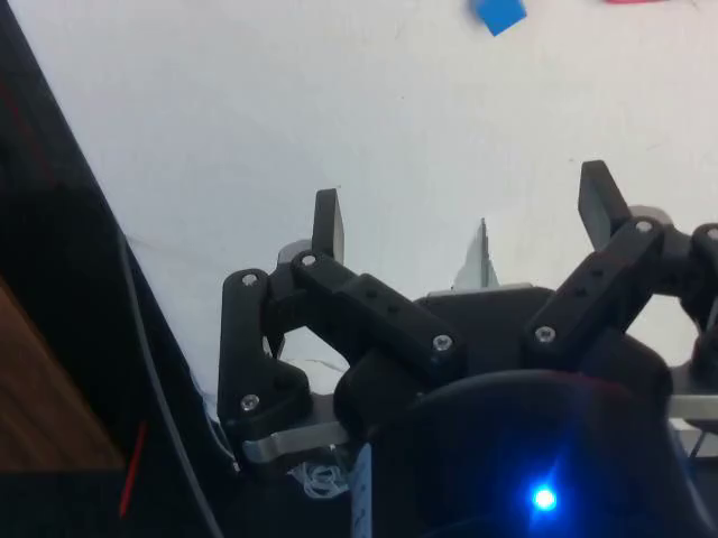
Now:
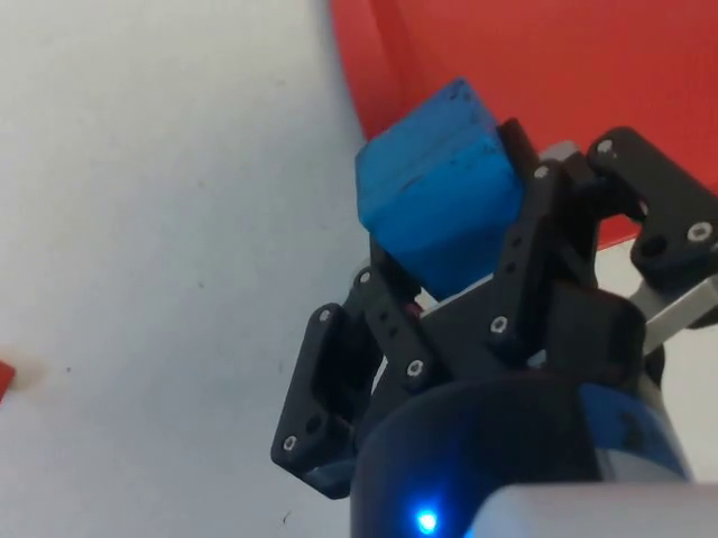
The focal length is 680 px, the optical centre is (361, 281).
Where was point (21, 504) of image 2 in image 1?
[124, 104]
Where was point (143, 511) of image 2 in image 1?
[223, 145]
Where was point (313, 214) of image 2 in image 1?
out of view
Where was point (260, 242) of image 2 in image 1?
out of view
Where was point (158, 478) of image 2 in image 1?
[251, 115]
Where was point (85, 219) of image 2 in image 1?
out of view
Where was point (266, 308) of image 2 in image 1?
out of view
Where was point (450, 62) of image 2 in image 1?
out of view
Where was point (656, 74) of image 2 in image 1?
out of view
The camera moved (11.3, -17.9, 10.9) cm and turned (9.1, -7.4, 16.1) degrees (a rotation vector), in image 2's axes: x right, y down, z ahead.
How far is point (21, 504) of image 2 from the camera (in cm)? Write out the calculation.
Same point in image 1: (124, 104)
Lens distortion: small
Without the rotation = (124, 104) rotated by (-9.1, 7.4, -16.1) degrees = (199, 275)
Shift in y = 275 − 504 = -229 px
Pixels from centre = 275 − 281 = -6 px
Depth = (focal length × move down − pixels from centre × move ahead) ÷ shift = (680 × (-17.9) − (-6) × 10.9) ÷ (-229) = (-12172 − (-65.4)) ÷ (-229) = -12106.6 ÷ (-229) = 52.9 cm
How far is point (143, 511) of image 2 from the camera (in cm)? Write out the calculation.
Same point in image 1: (223, 145)
Lens distortion: small
Without the rotation = (223, 145) rotated by (-9.1, 7.4, -16.1) degrees = (297, 285)
Shift in y = 285 − 511 = -226 px
Pixels from centre = 285 − 281 = 4 px
Depth = (focal length × move down − pixels from centre × move ahead) ÷ shift = (680 × (-17.9) − 4 × 10.9) ÷ (-226) = (-12172 − 43.6) ÷ (-226) = -12215.6 ÷ (-226) = 54.1 cm
